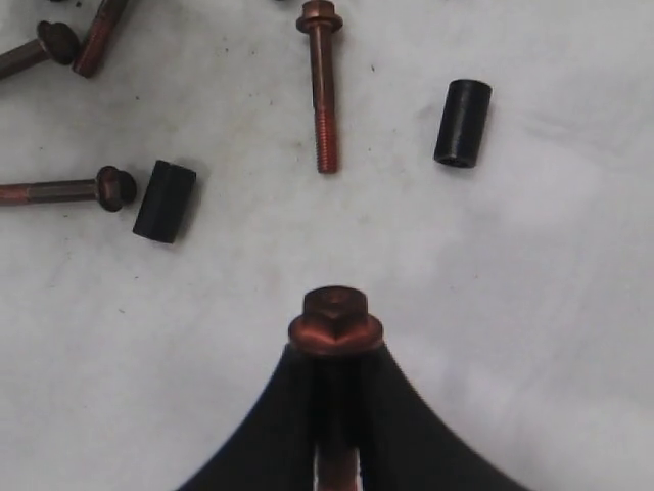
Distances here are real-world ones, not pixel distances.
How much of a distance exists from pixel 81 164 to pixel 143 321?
0.079m

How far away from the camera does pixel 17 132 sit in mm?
241

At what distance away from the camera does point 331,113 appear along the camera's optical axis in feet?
0.718

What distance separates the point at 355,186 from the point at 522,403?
0.375 feet

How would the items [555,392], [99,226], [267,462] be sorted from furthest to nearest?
[99,226] → [555,392] → [267,462]

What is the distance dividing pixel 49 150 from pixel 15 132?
20 mm

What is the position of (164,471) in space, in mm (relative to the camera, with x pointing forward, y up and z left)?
(222, -107, 73)

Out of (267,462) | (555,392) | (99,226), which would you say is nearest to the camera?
(267,462)

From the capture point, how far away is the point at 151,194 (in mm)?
217

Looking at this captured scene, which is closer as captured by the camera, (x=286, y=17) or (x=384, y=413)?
(x=384, y=413)

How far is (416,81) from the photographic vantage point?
8.78 inches

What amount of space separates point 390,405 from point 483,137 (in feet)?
0.539

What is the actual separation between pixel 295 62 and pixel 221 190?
2.65 inches

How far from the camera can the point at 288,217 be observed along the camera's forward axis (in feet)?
0.736

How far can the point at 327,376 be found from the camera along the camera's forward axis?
0.324 ft

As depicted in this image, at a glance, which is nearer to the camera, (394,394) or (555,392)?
(394,394)

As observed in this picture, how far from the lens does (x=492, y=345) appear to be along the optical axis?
0.693ft

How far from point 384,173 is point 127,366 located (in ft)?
0.473

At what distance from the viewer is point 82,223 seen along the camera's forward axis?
23.4cm

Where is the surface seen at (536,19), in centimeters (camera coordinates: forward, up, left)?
(22.0, 9.0, -8.9)

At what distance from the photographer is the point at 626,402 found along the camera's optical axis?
0.670 ft

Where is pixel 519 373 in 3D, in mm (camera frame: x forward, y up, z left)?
(209, -61, -78)
